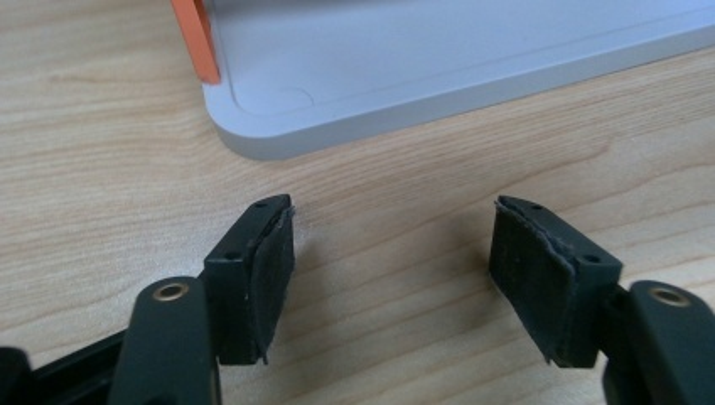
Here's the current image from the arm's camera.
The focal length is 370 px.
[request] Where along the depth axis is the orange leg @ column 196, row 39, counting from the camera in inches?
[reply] 4.7
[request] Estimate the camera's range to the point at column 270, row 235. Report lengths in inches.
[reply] 3.1
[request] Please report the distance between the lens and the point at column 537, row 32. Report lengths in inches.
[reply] 5.8
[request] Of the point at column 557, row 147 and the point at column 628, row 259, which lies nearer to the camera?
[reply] point at column 628, row 259
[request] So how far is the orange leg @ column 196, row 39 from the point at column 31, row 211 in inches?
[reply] 3.0
